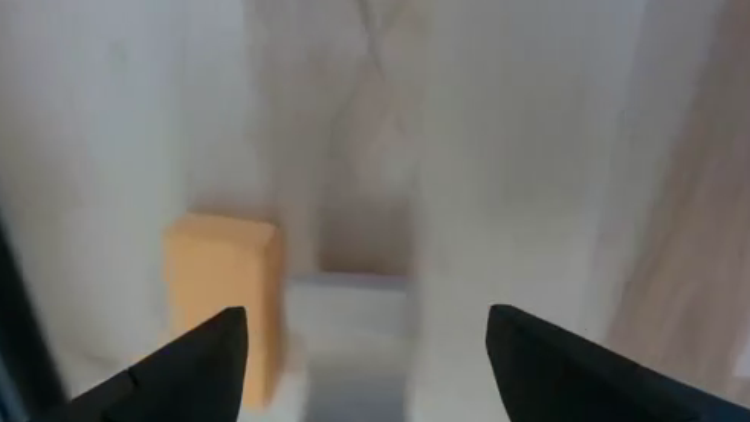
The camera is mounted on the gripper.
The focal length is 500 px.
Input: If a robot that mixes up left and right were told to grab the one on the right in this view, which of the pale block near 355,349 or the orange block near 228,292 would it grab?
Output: the orange block
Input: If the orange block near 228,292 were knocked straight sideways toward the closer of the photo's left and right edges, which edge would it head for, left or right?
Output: left
